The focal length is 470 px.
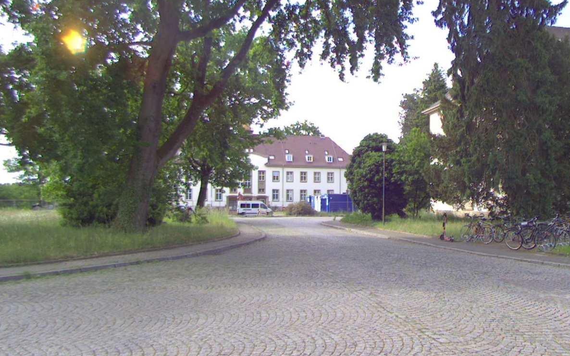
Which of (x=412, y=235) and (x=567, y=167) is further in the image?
(x=567, y=167)

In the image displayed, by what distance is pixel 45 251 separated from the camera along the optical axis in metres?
13.4

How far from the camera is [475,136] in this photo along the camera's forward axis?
24.9m

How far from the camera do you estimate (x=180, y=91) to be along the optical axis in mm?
26141

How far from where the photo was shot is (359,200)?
35081 mm

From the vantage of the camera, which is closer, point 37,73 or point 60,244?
point 37,73

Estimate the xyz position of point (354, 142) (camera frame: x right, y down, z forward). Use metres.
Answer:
(5.51, -2.64, 36.89)

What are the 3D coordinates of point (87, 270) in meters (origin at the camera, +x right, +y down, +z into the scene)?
(-4.58, 2.10, 11.63)

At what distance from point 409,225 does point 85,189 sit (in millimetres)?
17716

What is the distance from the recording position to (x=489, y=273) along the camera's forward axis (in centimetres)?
939

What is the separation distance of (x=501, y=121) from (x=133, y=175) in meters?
18.0

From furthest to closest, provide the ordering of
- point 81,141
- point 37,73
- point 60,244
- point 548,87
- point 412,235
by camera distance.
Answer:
point 548,87 > point 412,235 > point 60,244 > point 81,141 > point 37,73

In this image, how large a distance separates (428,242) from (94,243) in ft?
40.2

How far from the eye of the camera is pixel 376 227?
28851 millimetres

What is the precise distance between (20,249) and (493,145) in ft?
73.5

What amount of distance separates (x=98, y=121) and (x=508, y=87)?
21.3m

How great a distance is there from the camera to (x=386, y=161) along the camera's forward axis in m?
33.9

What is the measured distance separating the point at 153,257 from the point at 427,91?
48.3m

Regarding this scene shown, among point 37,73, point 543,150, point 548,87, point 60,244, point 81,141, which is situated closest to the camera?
point 37,73

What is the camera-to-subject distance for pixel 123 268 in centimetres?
1194

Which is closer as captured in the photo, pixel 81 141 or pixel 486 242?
pixel 81 141

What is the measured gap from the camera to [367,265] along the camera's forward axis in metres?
11.0

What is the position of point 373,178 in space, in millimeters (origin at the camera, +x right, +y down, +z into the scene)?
(6441, -3, 33633)
